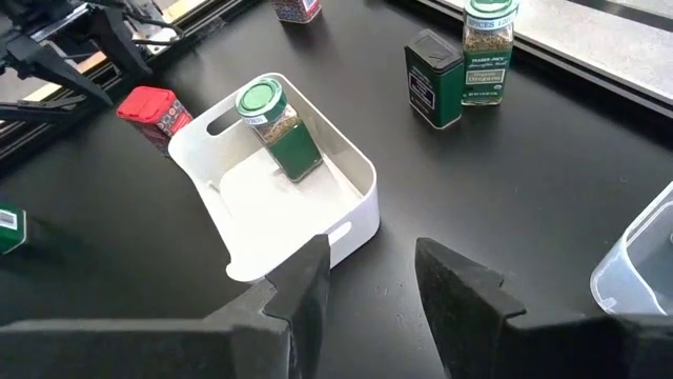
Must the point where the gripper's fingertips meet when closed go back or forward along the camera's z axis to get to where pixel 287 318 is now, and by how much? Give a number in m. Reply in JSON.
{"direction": "back", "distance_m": 0.049}

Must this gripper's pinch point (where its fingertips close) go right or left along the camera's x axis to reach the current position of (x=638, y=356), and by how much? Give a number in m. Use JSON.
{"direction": "right", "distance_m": 0.021}

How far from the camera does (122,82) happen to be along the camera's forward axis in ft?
1.833

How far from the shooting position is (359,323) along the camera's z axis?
0.933ft

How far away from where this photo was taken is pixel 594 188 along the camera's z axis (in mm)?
291

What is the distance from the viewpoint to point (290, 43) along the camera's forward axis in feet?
1.693

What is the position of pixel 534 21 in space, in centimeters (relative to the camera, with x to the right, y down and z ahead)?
(90.7, -78.7, 157.5)

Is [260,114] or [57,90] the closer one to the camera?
[260,114]

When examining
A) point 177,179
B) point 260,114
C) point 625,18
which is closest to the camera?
point 260,114

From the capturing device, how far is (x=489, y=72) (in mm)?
329

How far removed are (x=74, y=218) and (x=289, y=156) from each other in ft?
1.060

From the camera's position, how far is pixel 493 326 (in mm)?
60

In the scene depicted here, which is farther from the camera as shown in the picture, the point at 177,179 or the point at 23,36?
the point at 177,179

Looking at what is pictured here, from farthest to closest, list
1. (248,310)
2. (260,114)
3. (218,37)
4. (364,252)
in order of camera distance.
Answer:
1. (218,37)
2. (364,252)
3. (260,114)
4. (248,310)

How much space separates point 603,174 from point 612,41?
1543 millimetres

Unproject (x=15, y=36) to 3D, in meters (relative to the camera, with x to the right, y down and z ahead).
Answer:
(-0.293, -0.139, 0.305)

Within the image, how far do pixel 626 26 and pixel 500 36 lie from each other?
163.9 centimetres

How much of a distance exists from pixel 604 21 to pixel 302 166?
1771 millimetres

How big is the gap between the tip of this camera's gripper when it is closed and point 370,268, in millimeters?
205

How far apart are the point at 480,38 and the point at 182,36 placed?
48.9 cm

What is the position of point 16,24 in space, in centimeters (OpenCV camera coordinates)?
(-30.0, -15.3, 31.4)

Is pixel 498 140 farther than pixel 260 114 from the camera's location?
Yes

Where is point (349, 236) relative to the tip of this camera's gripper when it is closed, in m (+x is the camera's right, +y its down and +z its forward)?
(-0.003, 0.019, 0.171)

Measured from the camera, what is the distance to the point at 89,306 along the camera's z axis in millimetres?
362

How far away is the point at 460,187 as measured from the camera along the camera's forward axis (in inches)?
12.76

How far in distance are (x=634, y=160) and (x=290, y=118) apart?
30.4cm

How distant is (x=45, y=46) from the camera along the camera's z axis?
1.050 ft
